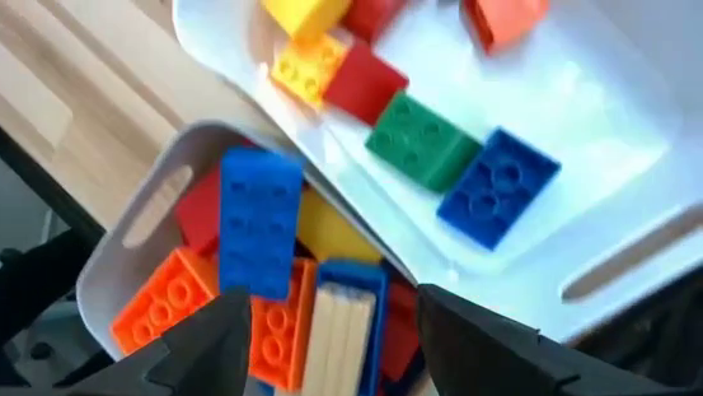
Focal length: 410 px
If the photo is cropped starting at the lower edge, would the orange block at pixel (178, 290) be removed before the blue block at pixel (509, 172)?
Yes.
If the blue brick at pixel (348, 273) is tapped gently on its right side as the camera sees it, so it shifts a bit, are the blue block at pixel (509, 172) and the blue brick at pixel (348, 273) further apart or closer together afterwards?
Further apart.
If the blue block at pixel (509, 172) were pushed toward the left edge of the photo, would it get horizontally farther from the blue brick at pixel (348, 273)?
No.
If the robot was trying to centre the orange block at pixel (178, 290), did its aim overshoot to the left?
No.
